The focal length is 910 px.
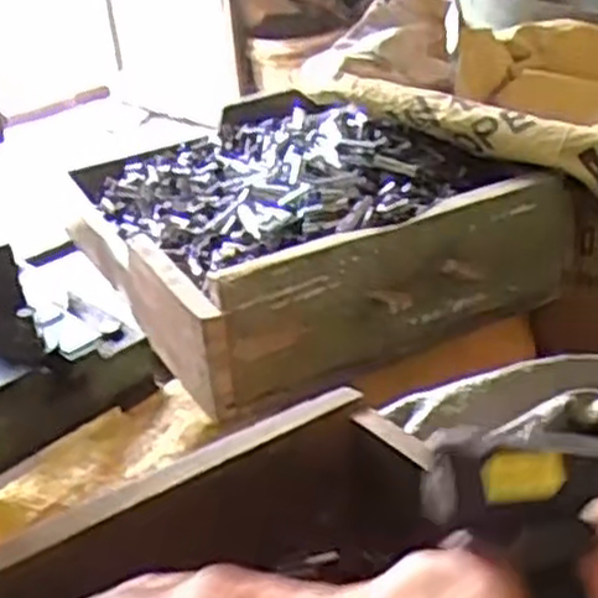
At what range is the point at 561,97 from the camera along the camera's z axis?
3.447ft

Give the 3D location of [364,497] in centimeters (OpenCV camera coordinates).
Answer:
(3.7, 11.1, 52.1)

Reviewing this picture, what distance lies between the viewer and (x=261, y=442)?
1.625ft

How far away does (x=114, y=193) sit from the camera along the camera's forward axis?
93.5cm

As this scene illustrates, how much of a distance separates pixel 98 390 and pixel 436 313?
0.888ft

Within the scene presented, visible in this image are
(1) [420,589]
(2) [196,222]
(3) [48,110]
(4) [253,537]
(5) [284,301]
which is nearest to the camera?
(1) [420,589]

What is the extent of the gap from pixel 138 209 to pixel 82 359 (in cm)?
24.3

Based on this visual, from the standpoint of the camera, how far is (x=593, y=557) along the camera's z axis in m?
0.310

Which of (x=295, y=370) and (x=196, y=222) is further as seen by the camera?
(x=196, y=222)

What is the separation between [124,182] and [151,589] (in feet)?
2.212

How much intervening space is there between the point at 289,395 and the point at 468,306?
0.168 m

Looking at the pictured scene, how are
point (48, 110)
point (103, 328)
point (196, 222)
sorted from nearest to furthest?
point (103, 328) < point (196, 222) < point (48, 110)

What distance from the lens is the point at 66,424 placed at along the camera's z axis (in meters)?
0.688

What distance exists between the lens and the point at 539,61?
103.0 centimetres

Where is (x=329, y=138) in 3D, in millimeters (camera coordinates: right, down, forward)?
(28, -143, 808)

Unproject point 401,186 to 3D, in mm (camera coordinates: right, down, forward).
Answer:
(85, -93, 752)

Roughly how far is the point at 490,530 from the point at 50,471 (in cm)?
41.0

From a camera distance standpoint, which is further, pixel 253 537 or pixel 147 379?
pixel 147 379

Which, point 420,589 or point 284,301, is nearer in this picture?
point 420,589

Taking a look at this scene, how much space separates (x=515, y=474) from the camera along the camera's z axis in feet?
1.008

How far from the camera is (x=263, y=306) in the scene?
2.139ft

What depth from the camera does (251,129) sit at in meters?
1.026

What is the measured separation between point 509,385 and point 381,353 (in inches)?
6.53
